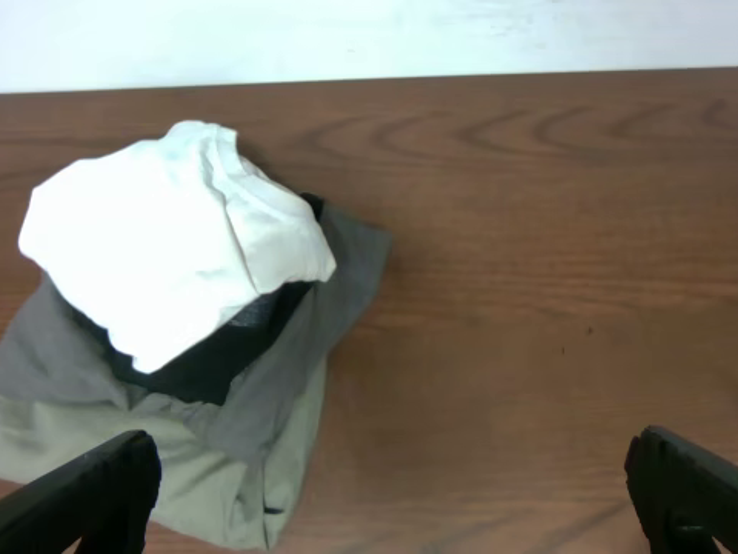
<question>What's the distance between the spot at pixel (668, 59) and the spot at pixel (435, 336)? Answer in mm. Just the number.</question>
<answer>517</answer>
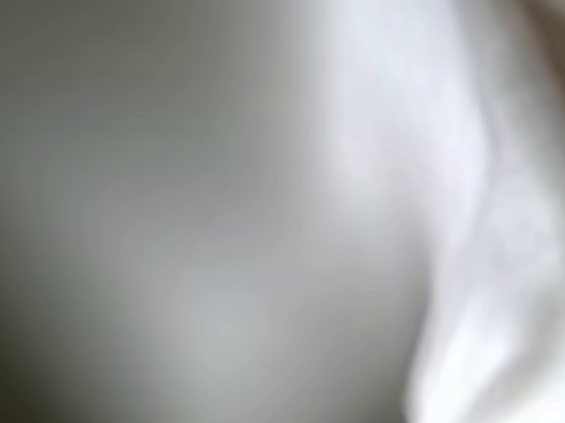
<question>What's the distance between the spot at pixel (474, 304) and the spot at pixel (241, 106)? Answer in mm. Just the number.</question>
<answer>196</answer>
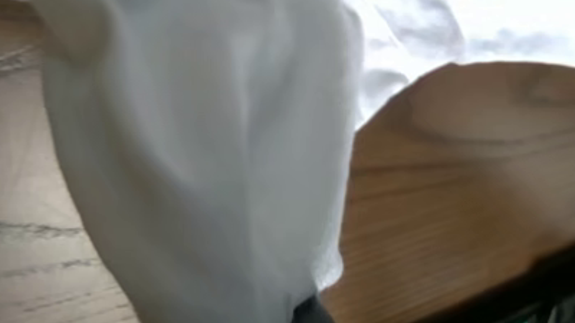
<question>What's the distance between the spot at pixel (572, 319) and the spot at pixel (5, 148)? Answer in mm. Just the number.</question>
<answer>410</answer>
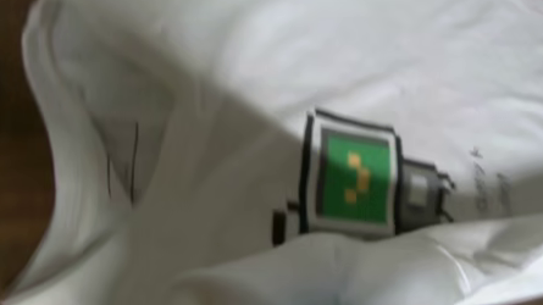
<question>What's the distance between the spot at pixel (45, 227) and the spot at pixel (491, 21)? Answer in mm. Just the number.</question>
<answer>412</answer>
